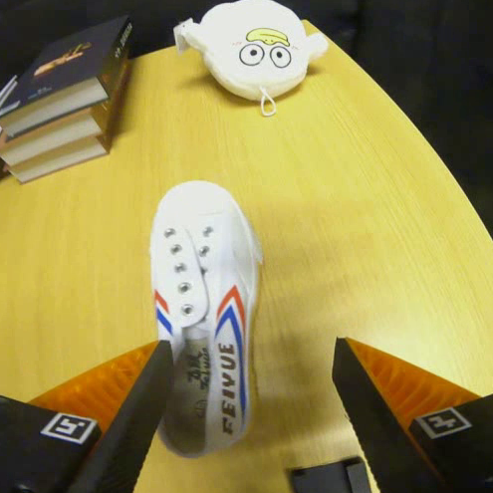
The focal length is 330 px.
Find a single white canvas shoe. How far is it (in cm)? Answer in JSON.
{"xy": [206, 299], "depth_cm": 21.5}
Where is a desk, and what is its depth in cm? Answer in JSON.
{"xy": [366, 229], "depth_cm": 28.0}
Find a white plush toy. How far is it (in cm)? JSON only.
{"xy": [254, 50], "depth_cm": 34.3}
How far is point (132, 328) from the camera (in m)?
0.266
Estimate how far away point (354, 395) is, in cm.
11.1
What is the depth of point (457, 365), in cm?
19.6
